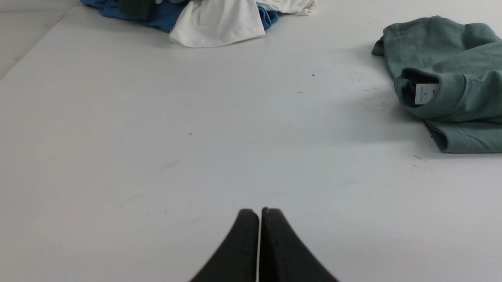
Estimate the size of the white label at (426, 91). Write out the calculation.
Real size: about 1.9 cm
Opposite edges: (426, 103), (427, 83)
Apparent size = sqrt((427 - 426)^2 + (103 - 83)^2) = 20 px
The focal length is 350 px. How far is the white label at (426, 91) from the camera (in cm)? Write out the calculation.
Depth = focal length * real size / apparent size = 350 * 1.9 / 20 = 33.2 cm
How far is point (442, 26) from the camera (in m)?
0.46
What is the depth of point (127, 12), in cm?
57.7
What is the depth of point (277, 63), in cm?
48.5
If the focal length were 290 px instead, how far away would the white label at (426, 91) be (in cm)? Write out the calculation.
Depth = focal length * real size / apparent size = 290 * 1.9 / 20 = 27.6 cm
